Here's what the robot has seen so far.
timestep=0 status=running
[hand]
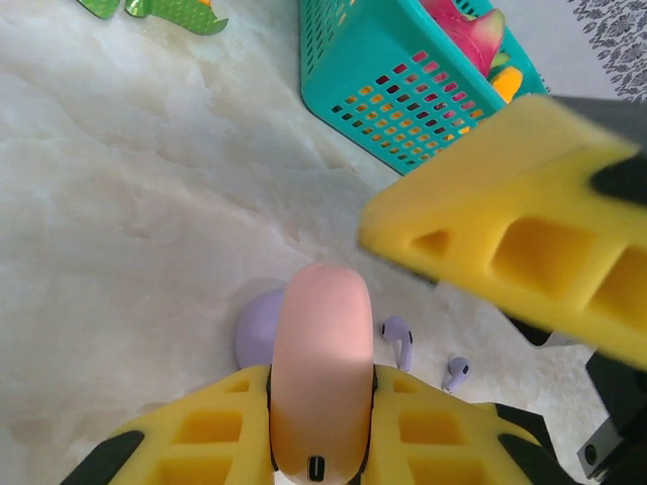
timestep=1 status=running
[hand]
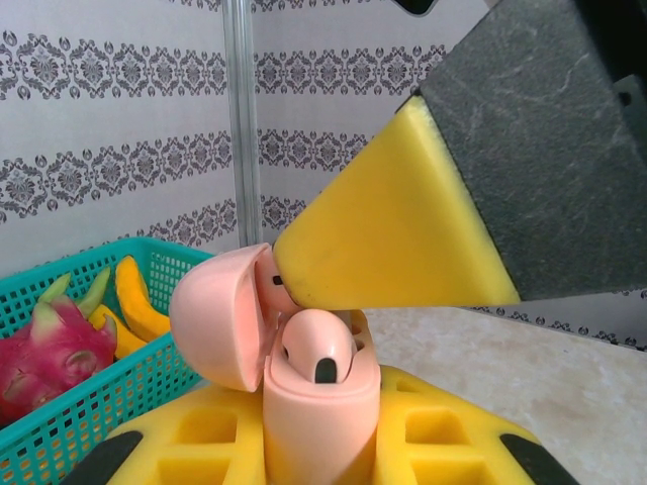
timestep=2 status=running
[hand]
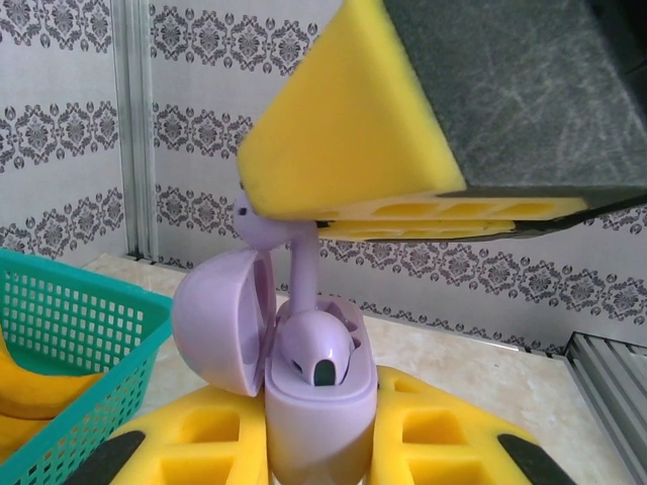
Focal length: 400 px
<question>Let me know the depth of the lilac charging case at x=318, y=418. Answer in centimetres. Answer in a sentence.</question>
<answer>The estimated depth of the lilac charging case at x=318, y=418 from the camera is 6.6 centimetres.</answer>
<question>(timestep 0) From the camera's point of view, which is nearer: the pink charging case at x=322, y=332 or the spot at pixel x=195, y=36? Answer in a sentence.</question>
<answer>Between the pink charging case at x=322, y=332 and the spot at pixel x=195, y=36, the lens is nearest to the pink charging case at x=322, y=332.</answer>
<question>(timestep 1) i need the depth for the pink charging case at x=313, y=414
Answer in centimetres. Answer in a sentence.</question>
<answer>From the lens, the pink charging case at x=313, y=414 is about 6.2 centimetres away.</answer>
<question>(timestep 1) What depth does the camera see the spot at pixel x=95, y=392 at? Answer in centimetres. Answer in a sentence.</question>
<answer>The spot at pixel x=95, y=392 appears at a camera distance of 31.7 centimetres.</answer>
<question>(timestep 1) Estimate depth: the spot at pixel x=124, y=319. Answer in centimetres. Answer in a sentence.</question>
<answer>In camera coordinates, the spot at pixel x=124, y=319 has a depth of 49.3 centimetres.</answer>
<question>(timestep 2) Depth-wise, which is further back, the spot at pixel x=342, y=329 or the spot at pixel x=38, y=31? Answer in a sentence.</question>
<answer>Of the two, the spot at pixel x=342, y=329 and the spot at pixel x=38, y=31, the farther is the spot at pixel x=38, y=31.</answer>
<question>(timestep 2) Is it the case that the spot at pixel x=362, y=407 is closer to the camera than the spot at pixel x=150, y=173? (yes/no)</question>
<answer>yes</answer>
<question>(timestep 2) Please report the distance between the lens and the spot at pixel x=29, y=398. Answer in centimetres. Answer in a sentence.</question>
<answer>The image puts the spot at pixel x=29, y=398 at a depth of 30.9 centimetres.</answer>
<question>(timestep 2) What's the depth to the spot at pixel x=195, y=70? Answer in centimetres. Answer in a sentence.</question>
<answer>The spot at pixel x=195, y=70 is at a depth of 58.5 centimetres.</answer>
